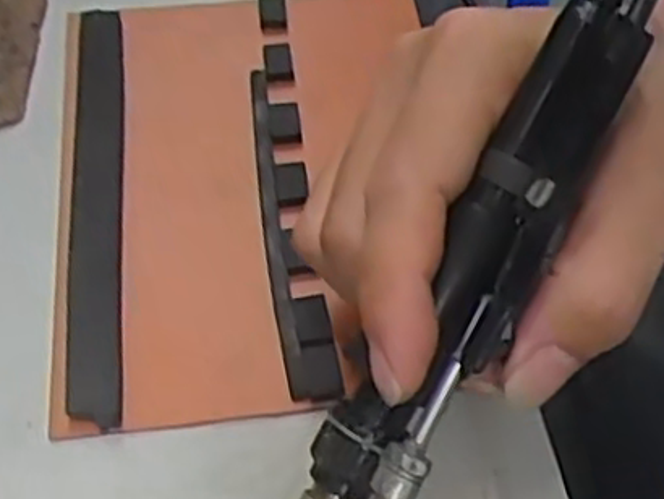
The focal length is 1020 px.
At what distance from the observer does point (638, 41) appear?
228mm

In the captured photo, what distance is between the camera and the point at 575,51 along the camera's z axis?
0.753 ft

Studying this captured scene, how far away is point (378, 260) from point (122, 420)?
110 mm

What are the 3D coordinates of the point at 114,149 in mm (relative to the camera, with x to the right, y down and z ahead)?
(-72, -33, 339)

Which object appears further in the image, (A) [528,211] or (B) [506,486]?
(B) [506,486]

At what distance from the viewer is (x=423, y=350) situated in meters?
0.218

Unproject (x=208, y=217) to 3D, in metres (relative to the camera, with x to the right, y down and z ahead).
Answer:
(-0.040, -0.010, 0.326)

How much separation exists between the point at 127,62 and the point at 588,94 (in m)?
0.192

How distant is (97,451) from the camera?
0.287 m

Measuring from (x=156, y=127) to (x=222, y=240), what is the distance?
0.054 metres

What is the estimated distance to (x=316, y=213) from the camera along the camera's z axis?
0.262 metres

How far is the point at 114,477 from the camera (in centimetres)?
28.3

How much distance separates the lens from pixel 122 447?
28.8 cm

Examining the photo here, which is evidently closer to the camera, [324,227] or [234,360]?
[324,227]

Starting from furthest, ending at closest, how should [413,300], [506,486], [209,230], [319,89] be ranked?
[319,89] > [209,230] > [506,486] > [413,300]

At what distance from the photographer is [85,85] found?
1.153 ft

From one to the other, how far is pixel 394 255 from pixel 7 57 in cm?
21.0

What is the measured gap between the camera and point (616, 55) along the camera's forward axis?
226mm

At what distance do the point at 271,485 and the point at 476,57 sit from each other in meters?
0.129

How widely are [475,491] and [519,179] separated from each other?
0.100 meters

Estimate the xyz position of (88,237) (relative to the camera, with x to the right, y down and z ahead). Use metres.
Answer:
(-0.075, -0.004, 0.315)

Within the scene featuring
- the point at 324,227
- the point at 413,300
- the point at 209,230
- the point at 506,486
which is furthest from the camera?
the point at 209,230

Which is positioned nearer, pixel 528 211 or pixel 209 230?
pixel 528 211
